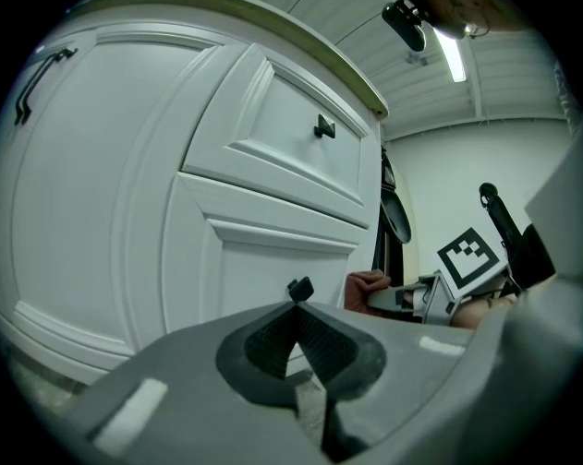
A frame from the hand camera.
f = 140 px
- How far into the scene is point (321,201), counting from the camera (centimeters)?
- About 17.6 centimeters.
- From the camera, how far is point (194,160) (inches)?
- Somewhere near 3.8 inches.
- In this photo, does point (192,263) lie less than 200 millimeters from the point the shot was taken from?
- yes
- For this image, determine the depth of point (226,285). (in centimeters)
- I'd say 12.5 centimeters.
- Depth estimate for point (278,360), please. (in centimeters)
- 7.8 centimeters from the camera.
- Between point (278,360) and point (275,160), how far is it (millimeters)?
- 178 millimeters or so.
